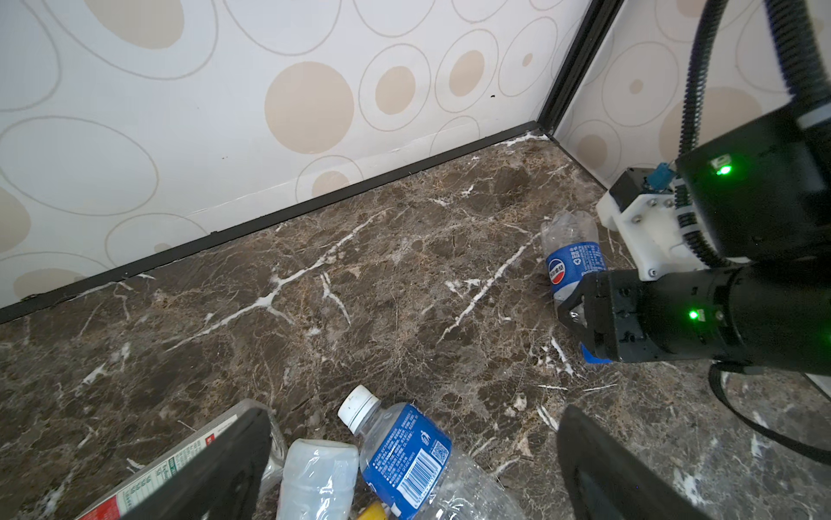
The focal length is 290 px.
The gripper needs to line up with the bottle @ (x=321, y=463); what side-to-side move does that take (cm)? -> left: 6.6 centimeters
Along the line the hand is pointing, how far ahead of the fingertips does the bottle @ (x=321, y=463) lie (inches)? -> 2.5 inches
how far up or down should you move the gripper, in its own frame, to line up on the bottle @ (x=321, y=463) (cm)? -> down: 13.2 centimeters
